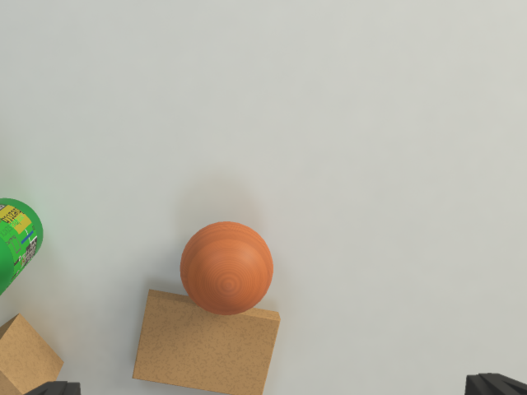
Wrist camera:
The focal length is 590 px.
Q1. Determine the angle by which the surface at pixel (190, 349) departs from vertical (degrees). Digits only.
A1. 90

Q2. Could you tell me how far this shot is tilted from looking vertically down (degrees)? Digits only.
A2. 14

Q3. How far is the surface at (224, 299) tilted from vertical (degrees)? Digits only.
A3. 69

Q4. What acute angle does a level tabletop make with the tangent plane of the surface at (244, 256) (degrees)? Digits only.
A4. 38

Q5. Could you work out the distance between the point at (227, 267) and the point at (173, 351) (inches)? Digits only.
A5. 4

